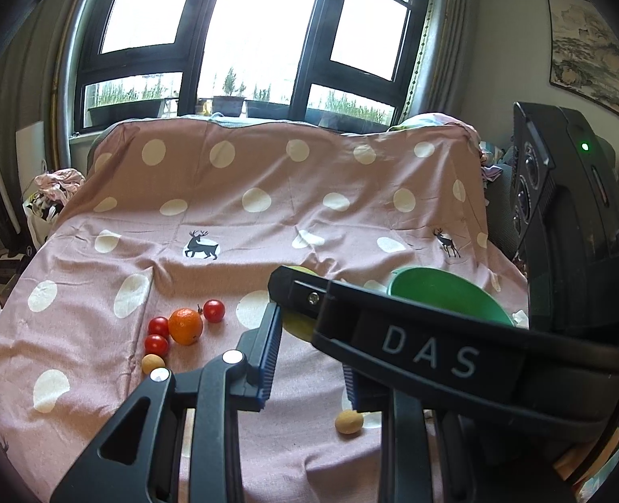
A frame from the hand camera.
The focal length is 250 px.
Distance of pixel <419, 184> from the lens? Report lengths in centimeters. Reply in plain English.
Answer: The picture puts pixel <419, 184> at a depth of 62.7 cm.
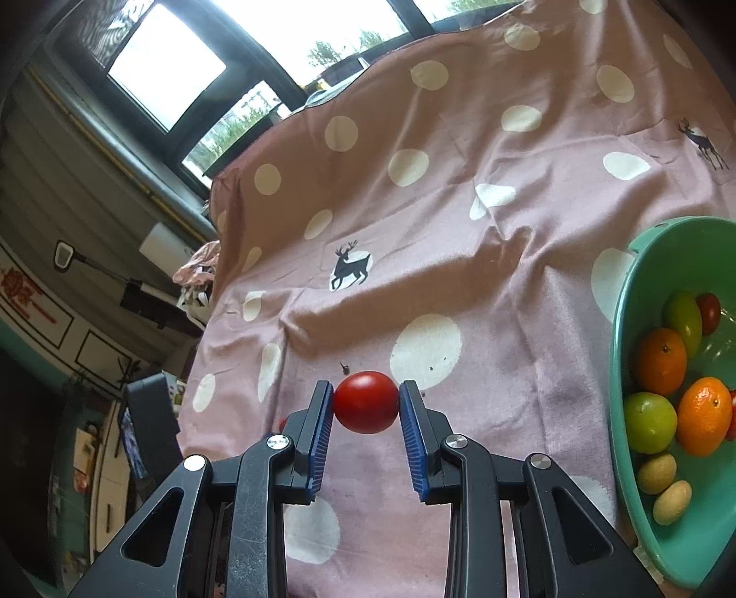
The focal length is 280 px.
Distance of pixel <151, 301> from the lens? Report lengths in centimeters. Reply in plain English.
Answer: The picture puts pixel <151, 301> at a depth of 106.0 cm.
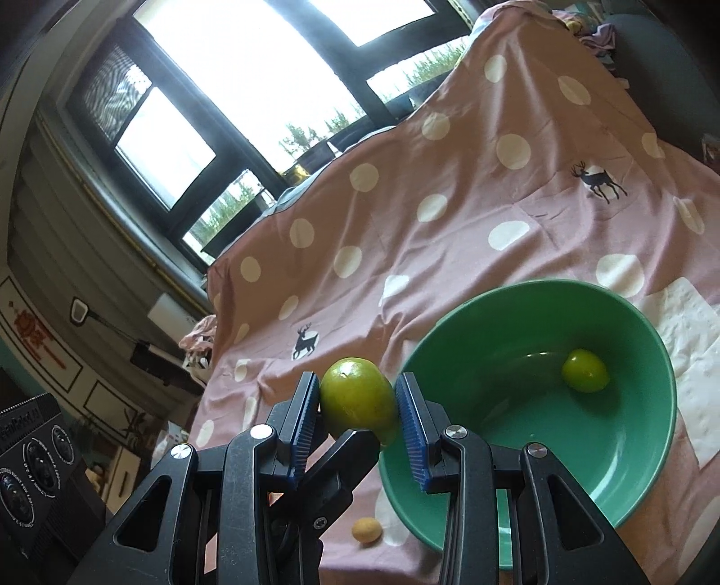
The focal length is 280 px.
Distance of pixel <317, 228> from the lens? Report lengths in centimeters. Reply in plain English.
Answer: The picture puts pixel <317, 228> at a depth of 61.3 cm.
